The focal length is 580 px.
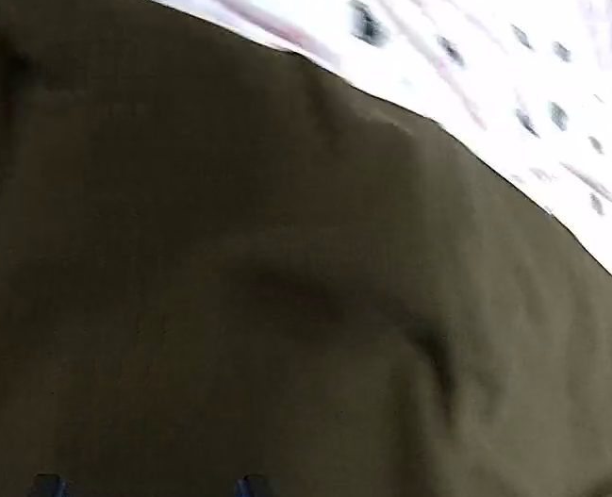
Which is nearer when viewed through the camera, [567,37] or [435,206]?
[435,206]

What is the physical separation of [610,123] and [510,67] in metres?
0.36

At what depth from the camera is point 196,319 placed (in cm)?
17.5

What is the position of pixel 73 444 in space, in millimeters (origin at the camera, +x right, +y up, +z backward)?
(-66, -56, -149)

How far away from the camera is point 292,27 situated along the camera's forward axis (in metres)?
0.34

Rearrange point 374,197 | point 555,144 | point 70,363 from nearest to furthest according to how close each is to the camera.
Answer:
1. point 70,363
2. point 374,197
3. point 555,144

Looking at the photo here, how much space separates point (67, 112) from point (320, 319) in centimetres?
11.1

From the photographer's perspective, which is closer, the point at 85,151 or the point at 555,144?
the point at 85,151

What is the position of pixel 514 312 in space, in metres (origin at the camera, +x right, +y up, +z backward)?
(0.115, -0.030, -0.299)

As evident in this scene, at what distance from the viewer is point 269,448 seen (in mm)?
175

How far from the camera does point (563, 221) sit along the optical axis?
54.3cm

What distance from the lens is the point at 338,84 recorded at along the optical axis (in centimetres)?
22.7

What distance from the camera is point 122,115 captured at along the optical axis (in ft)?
0.60

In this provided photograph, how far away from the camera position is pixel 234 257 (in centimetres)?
18.5

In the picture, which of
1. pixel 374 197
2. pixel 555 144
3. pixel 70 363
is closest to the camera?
pixel 70 363

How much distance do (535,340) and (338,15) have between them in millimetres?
243

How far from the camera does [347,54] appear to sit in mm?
369

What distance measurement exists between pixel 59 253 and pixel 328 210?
93 mm

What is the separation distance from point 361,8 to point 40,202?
31.7cm

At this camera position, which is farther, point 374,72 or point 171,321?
point 374,72

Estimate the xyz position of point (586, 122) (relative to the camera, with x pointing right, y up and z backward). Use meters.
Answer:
(0.397, 0.183, -0.721)

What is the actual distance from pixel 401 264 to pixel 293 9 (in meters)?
0.21

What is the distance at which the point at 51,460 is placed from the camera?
0.14 metres
